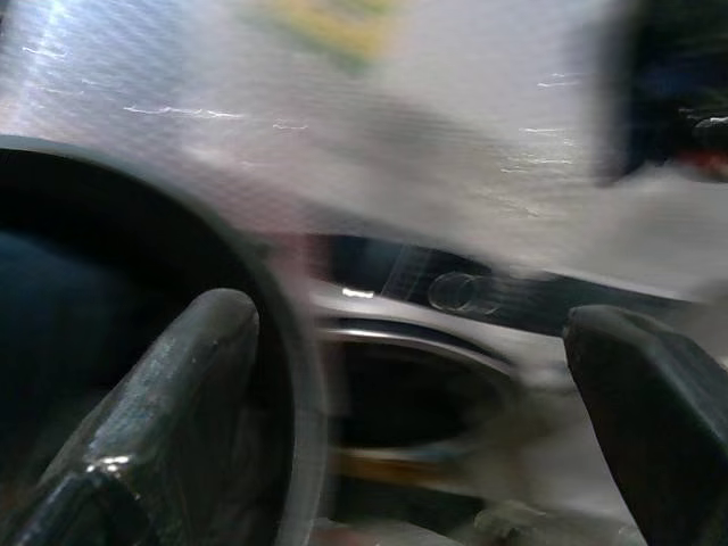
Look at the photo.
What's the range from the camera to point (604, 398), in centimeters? Maybe 8.4cm.
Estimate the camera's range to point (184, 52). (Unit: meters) Close to 0.225m.
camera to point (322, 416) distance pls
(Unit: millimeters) 244mm from the camera.
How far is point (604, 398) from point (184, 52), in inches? Roughly 9.2in in a straight line.
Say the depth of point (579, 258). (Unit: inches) Its depth is about 13.7in.
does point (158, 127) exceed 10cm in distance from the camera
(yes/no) yes
